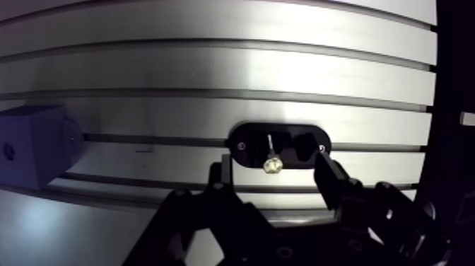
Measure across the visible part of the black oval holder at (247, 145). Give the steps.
True size ≈ 10.8 cm
Edges: (225, 144), (331, 146)
Size in the image = √((331 − 225)² + (146 − 144)²) = 106 px
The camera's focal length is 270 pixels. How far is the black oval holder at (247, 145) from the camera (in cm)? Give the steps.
Depth = focal length × true size / size in the image = 270 × 10.8 / 106 = 27.5 cm
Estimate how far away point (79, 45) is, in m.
0.258
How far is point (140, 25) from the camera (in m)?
0.248
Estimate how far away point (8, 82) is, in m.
0.263
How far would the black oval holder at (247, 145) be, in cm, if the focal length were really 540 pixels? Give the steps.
Depth = focal length × true size / size in the image = 540 × 10.8 / 106 = 55.0 cm
